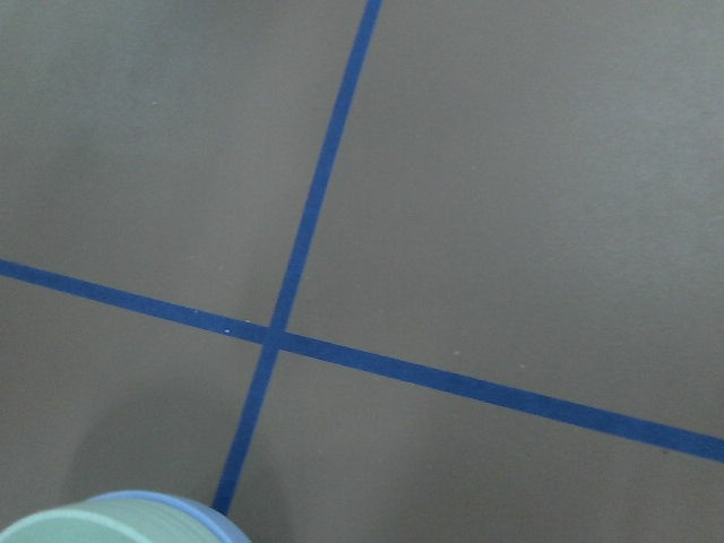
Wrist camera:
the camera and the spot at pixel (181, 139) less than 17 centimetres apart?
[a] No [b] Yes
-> a
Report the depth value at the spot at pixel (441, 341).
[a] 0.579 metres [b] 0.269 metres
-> b
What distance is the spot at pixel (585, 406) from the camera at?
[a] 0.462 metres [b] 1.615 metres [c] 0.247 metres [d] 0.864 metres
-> c
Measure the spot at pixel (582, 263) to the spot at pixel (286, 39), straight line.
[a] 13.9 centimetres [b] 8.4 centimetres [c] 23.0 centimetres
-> c
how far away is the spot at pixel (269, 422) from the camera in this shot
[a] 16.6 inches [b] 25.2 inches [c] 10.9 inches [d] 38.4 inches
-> c
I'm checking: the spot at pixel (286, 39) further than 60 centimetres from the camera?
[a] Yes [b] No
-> b
